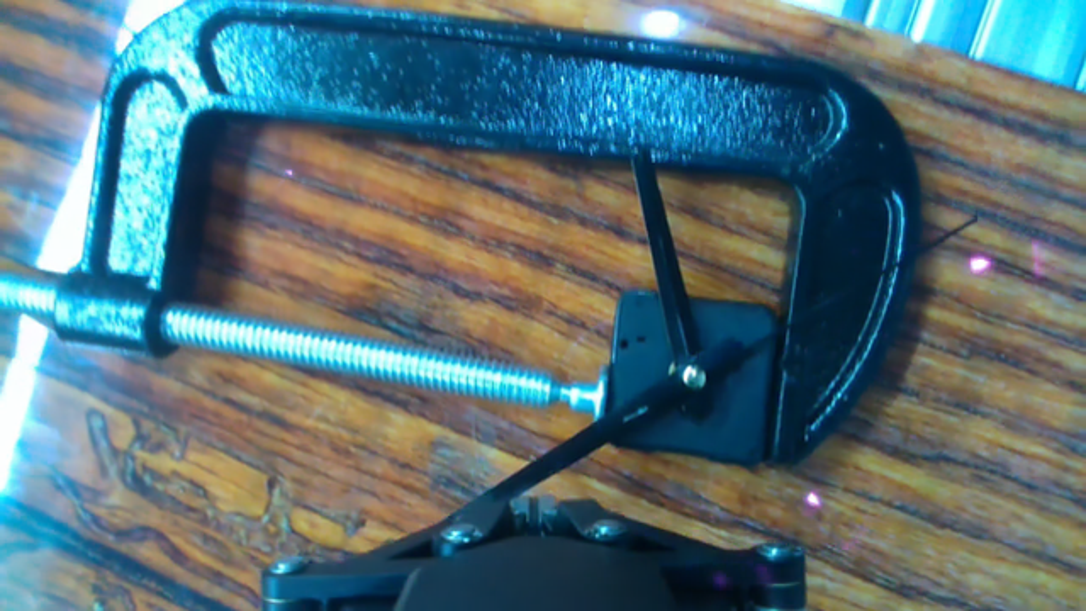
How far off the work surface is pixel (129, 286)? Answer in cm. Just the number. 2.3
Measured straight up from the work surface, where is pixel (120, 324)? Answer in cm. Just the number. 2.7
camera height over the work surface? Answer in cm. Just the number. 28.0
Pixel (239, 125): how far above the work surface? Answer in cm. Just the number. 0.0
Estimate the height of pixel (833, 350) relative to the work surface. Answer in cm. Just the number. 1.7
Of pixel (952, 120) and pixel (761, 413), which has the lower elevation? pixel (952, 120)
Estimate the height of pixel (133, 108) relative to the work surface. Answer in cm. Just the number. 1.6
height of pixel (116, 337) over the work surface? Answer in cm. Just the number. 2.6
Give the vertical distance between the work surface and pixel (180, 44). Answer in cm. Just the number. 1.6
